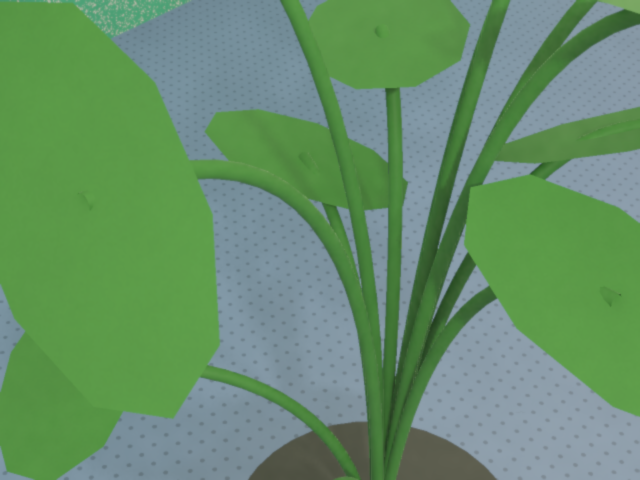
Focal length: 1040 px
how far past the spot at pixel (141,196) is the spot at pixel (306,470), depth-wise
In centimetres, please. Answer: 19.8
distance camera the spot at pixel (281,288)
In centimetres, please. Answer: 59.7
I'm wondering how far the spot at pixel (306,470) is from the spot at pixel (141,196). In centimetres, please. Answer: 22.0
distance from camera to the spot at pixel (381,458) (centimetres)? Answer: 32.8
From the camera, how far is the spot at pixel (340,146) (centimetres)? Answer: 25.5
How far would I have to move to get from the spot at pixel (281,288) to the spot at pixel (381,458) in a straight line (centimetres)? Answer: 27.5
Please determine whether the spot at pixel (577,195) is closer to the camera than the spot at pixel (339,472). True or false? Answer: True
